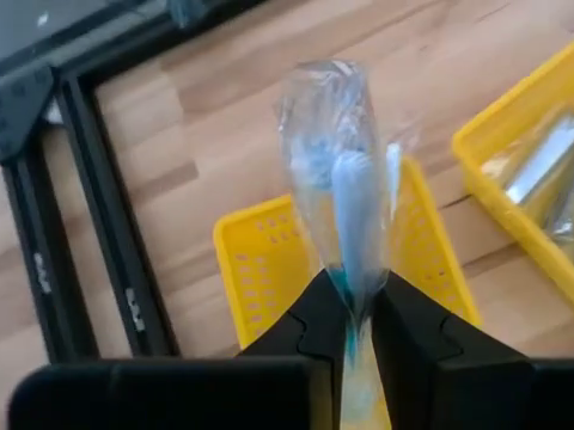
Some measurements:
Pixel (x=132, y=173) sits 297mm from the camera.
The camera's distance to pixel (x=182, y=112) is greater than its distance to pixel (x=526, y=271) by 77mm.
The camera is separated from pixel (x=392, y=72) by 267mm.
A straight line from pixel (x=182, y=112) to pixel (x=132, y=173) would be 58mm long.
The distance between the camera and pixel (x=77, y=257) comes out to 291mm.
Along the camera's viewing axis, pixel (x=556, y=111) is 227mm out.
Pixel (x=19, y=73) appears at a camera distance of 316mm.
